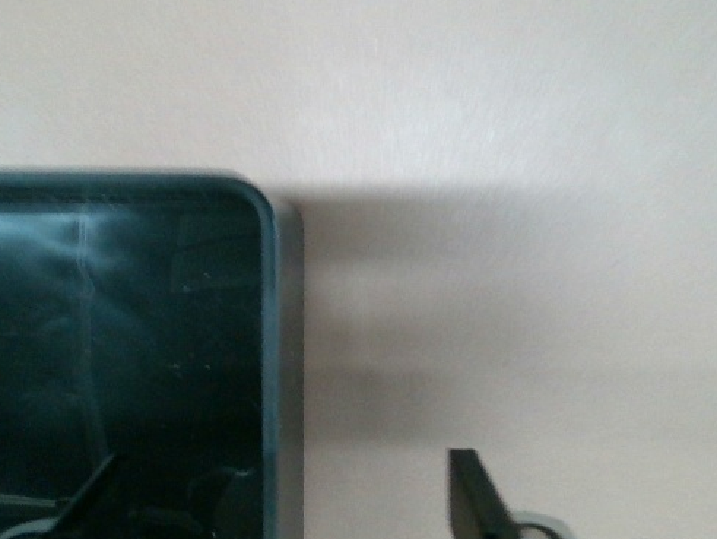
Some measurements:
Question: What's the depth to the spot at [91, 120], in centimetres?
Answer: around 24.0cm

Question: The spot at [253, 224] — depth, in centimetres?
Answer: around 22.1cm

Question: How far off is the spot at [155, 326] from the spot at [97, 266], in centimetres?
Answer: around 3.4cm

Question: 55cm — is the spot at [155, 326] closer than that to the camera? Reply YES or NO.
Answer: YES

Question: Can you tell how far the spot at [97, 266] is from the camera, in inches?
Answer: around 8.8in

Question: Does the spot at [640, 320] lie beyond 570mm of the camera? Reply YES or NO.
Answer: NO

